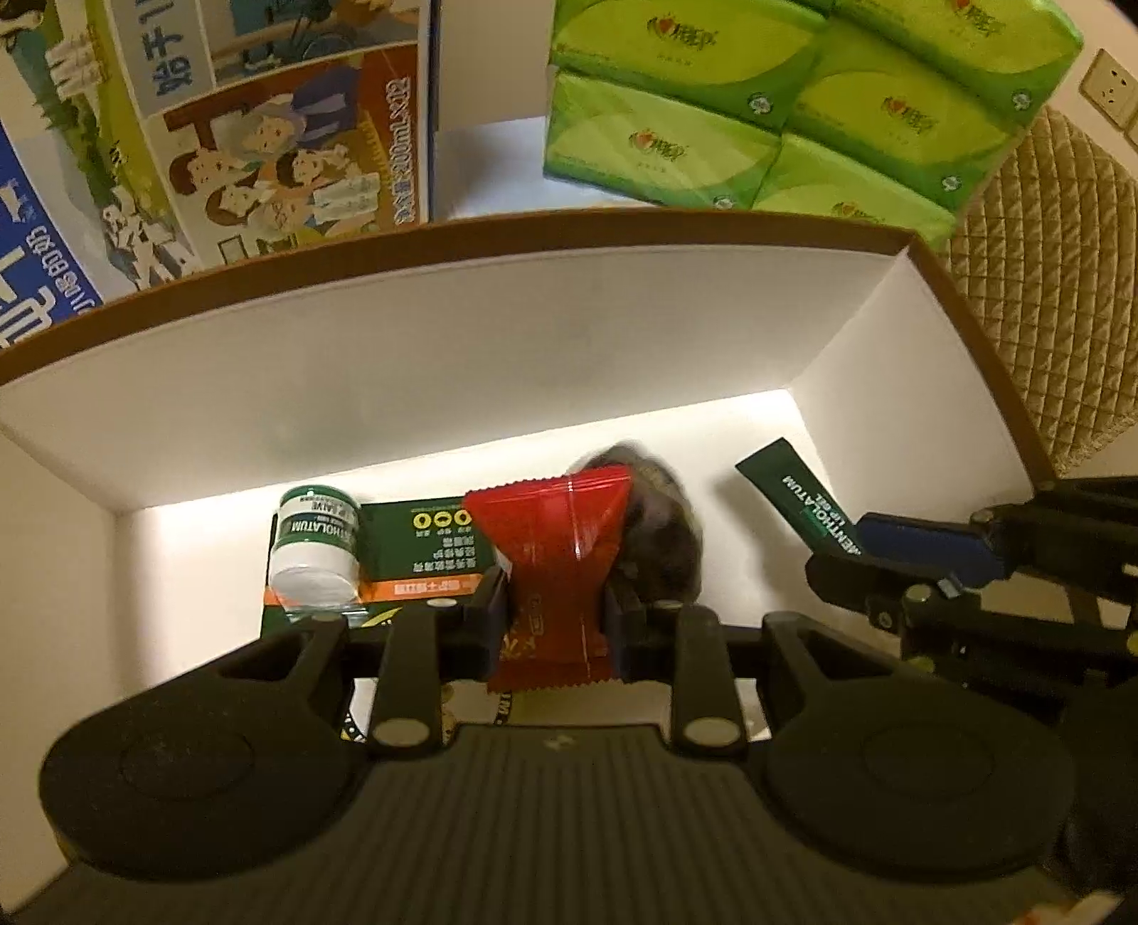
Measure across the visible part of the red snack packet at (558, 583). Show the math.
Real size ≈ 5.9 cm
Edges: (545, 480), (572, 684)
Size in pixels = √((572 − 545)² + (684 − 480)²) = 206 px
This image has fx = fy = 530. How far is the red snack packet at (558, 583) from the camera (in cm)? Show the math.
Distance = focal length × real size ÷ size in pixels = 530 × 5.9 ÷ 206 = 15.2 cm
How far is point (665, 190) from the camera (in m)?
0.29
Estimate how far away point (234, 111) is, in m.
0.15
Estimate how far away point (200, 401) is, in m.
0.14
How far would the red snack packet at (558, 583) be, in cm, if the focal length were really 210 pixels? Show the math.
Distance = focal length × real size ÷ size in pixels = 210 × 5.9 ÷ 206 = 6.0 cm
